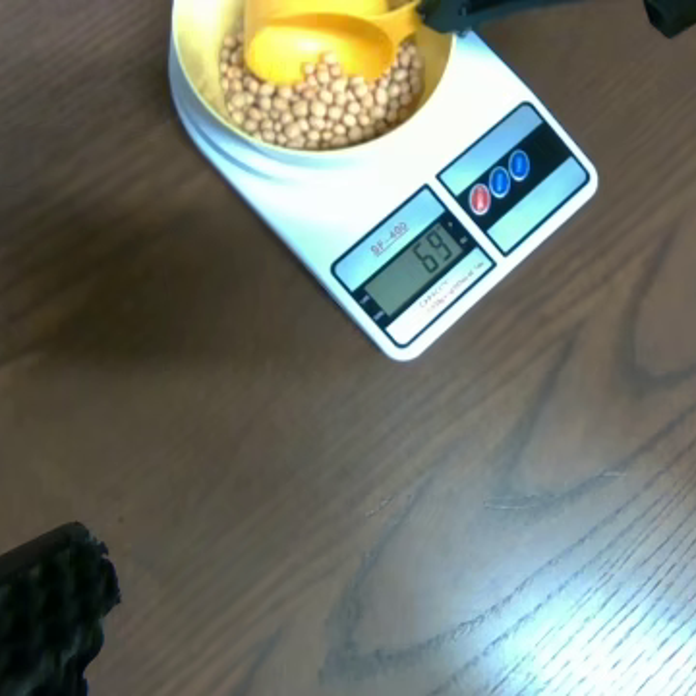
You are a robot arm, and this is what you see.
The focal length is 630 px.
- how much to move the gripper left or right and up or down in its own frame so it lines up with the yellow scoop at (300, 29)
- left: 5.3 cm; up: 7.7 cm
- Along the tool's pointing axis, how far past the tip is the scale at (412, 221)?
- around 24.5 cm
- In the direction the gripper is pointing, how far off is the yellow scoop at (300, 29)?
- around 25.9 cm
